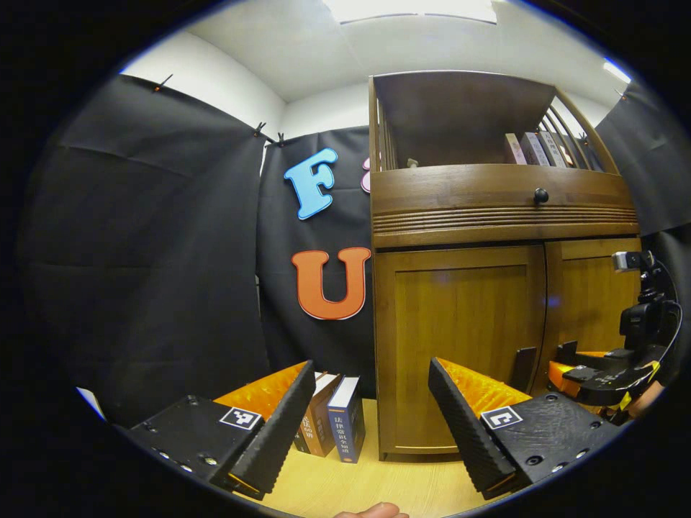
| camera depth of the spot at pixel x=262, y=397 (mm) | 96 |
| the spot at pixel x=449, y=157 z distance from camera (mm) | 684 |
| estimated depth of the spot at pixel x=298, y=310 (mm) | 838 |
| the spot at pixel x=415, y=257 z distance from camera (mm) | 307 |
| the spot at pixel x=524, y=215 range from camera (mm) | 259 |
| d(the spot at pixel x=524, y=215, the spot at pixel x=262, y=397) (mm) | 383 |
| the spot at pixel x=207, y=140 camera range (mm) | 660 |
